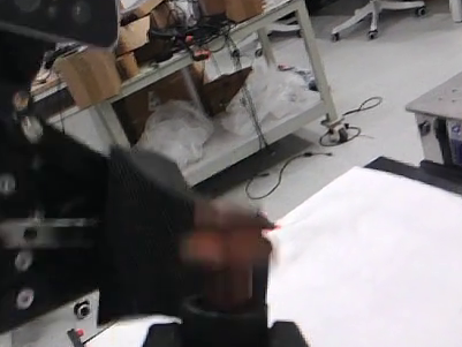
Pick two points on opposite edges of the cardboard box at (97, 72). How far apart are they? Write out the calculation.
Real size ≈ 21.6 cm
Edges: (67, 85), (115, 65)
Size in the image = sqrt((115 - 67)^2 + (85 - 65)^2) = 52 px
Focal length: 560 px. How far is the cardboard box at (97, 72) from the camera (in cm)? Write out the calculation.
Depth = focal length * real size / size in the image = 560 * 21.6 / 52 = 232.6 cm
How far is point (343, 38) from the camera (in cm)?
392.7
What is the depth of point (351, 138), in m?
2.611
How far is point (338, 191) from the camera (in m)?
0.787
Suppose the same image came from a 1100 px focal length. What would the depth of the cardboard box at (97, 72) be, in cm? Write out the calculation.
Depth = focal length * real size / size in the image = 1100 * 21.6 / 52 = 456.9 cm
